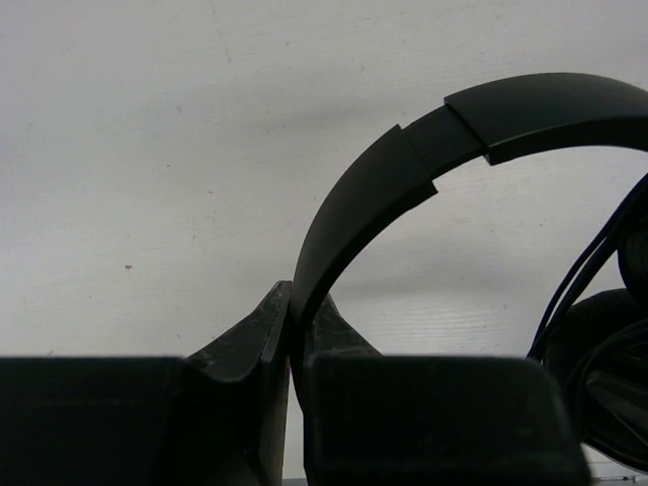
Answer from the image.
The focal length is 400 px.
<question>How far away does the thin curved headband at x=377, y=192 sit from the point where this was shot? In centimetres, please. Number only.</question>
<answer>8.9</answer>
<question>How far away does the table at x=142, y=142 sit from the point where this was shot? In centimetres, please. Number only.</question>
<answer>36.6</answer>
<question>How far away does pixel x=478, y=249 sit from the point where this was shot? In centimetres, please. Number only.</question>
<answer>32.7</answer>
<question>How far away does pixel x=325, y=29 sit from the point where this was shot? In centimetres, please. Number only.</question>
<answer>34.0</answer>
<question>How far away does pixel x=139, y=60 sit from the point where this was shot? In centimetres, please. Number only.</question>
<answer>36.4</answer>
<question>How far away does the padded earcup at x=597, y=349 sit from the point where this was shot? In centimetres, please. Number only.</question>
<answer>15.5</answer>
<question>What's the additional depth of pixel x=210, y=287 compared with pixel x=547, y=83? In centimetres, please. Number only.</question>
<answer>26.9</answer>
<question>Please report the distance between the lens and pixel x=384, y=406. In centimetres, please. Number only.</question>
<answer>3.1</answer>
